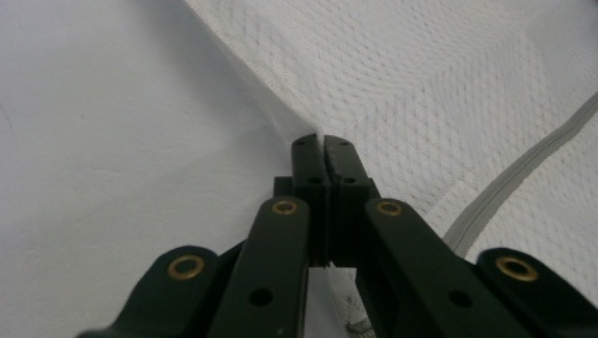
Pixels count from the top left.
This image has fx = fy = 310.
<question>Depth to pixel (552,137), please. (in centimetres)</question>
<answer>Measured from the camera, pixel (552,137) is 19.2 cm away.</answer>
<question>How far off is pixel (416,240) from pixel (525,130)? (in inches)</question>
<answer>The straight-line distance between pixel (525,130) and pixel (416,240) is 6.7 in.</answer>
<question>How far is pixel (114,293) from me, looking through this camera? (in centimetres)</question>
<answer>Relative to the camera, pixel (114,293) sits at a depth of 9.1 cm.</answer>
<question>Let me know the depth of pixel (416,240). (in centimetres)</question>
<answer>Pixel (416,240) sits 6.5 cm from the camera.</answer>
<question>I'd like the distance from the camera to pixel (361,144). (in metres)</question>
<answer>The range from the camera to pixel (361,144) is 0.138 m.</answer>
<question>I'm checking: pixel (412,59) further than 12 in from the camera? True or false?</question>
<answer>False</answer>
